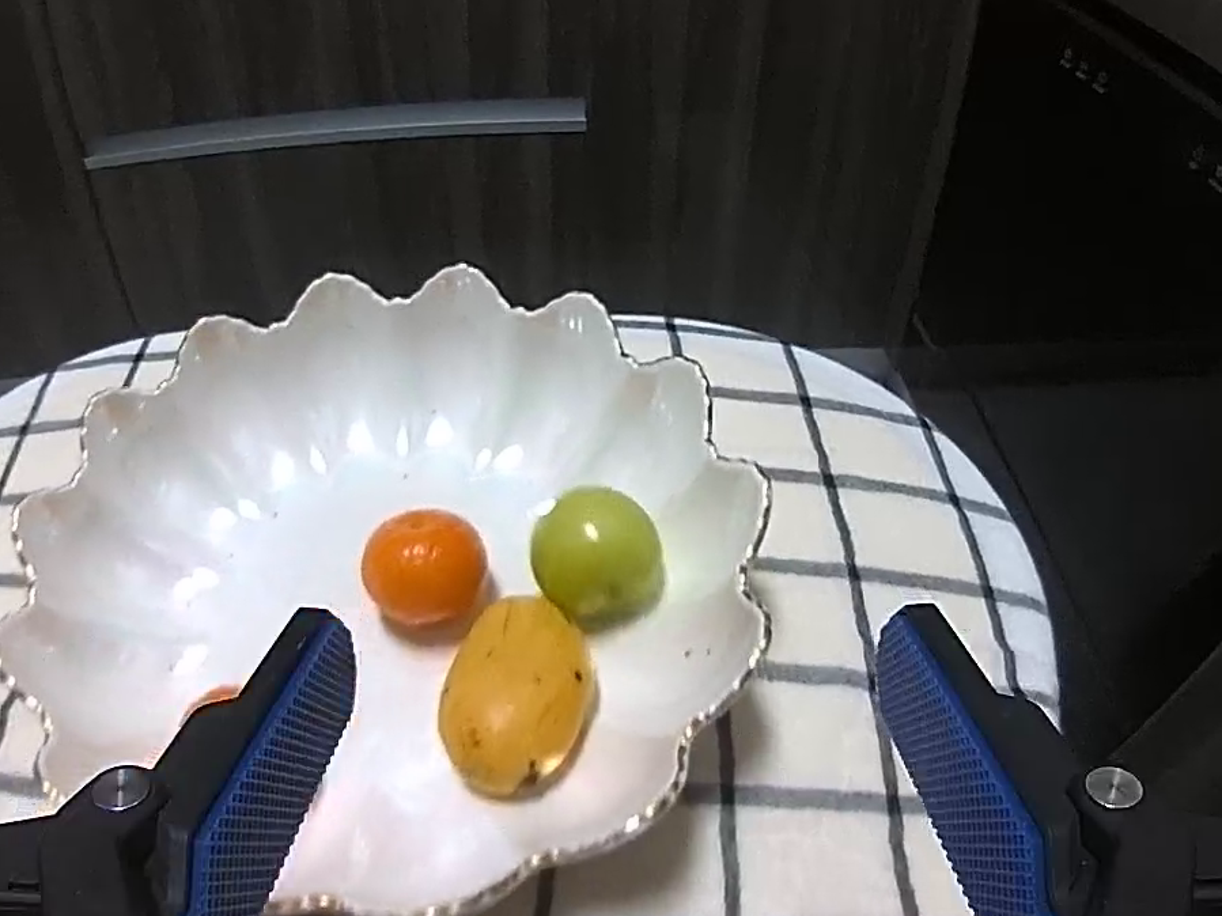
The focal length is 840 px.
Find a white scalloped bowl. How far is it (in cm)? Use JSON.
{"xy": [195, 489], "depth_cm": 33.7}
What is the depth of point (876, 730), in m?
0.29
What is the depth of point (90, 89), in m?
0.75
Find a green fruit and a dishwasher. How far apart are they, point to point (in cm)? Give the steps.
Green fruit: at (596, 553), depth ≈ 29.3 cm
Dishwasher: at (1214, 218), depth ≈ 45.0 cm
Difference across the image ≈ 44.6 cm
Depth difference = 45.0 − 29.3 = 15.7 cm
Total distance = √(difference across the image² + depth difference²) = √(44.6² + 15.7²) = 47.3 cm
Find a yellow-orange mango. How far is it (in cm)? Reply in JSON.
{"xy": [517, 696], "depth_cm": 25.4}
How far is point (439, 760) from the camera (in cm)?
27.1
